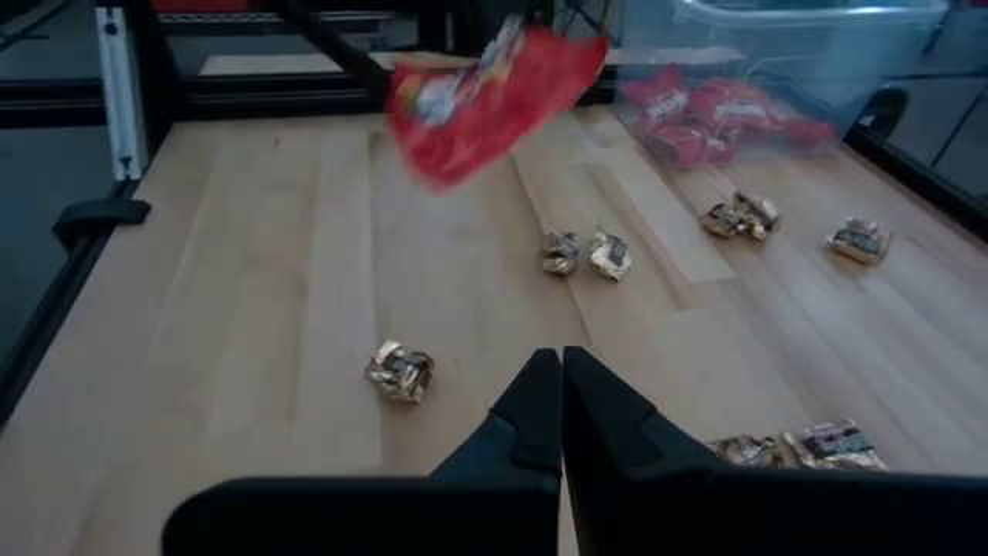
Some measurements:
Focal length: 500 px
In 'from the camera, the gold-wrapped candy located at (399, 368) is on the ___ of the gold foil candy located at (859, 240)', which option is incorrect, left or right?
Right

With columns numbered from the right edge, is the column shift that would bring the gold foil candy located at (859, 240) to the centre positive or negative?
Positive

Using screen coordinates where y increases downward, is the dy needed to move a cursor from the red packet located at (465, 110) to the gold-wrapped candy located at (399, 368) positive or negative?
Positive

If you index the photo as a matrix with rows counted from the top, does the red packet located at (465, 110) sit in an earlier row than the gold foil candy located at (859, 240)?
Yes

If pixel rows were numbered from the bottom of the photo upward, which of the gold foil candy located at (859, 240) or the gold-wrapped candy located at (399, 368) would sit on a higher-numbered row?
The gold foil candy

